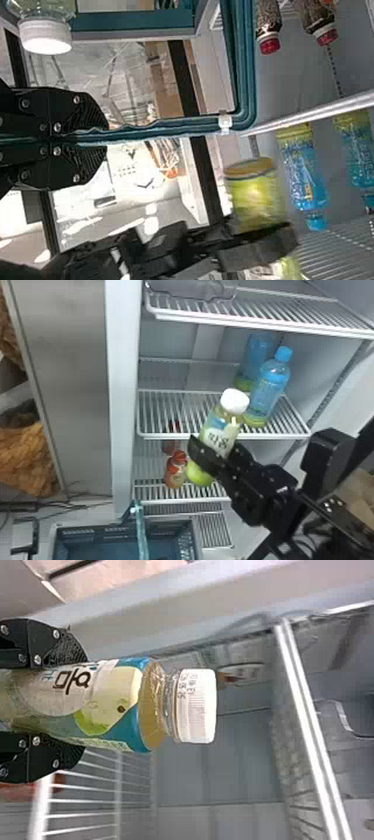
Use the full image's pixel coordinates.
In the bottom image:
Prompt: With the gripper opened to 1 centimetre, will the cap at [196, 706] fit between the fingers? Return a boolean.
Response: False

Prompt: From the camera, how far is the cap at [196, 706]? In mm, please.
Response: About 127 millimetres

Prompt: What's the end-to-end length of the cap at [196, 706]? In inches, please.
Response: About 1.5 inches

